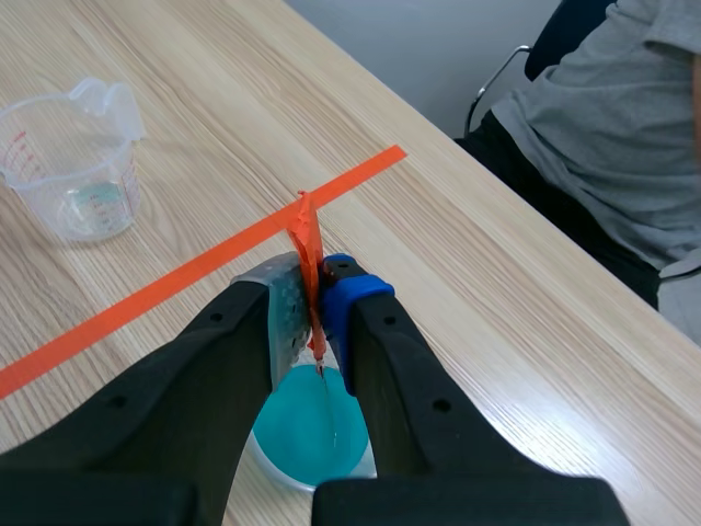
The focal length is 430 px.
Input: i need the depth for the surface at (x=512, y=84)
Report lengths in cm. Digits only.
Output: 86.1
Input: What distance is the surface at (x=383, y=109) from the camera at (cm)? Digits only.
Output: 50.4
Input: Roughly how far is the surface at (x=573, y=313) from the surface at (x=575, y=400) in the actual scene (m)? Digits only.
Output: 0.083
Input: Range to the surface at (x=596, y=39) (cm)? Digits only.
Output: 63.5
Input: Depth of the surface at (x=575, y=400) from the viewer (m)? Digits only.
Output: 0.357
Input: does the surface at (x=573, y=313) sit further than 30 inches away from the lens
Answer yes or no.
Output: No
